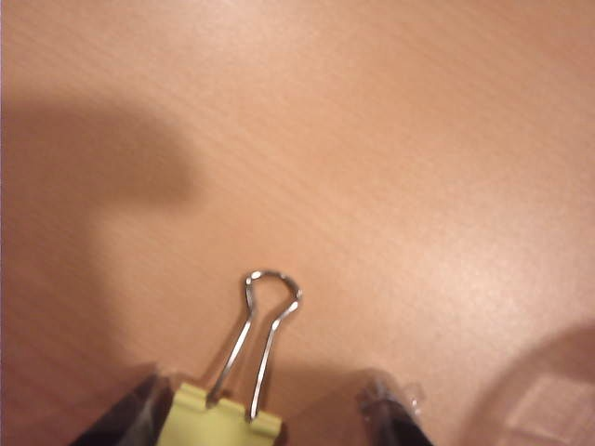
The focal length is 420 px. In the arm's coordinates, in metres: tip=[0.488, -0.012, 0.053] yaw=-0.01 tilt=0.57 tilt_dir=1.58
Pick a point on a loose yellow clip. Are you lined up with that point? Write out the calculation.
Loose yellow clip: at (228, 423)
Where the gripper would land: (265, 389)
Error right in the picture ≈ -0.008 m
Error up in the picture ≈ -0.006 m
Picture right, in the arm's axes = (cos(yaw), sin(yaw)) = (cos(-0.01), sin(-0.01)) = (1.000, -0.010)
Picture up, in the arm's axes = (-sin(yaw), cos(yaw)) = (0.010, 1.000)
Move = error right × picture right + error up × picture up = -0.008 × (1.000, -0.010) + (-0.006) × (0.010, 1.000) = (-0.008, -0.006) m
Goal = tip + move = (0.488, -0.012) + (-0.008, -0.006) = (0.480, -0.018) m
Distance to move = √((-0.008)² + (-0.006)²) = 0.010 m
Lined up (within 0.02 m)? 0.010 < 0.02, so yes
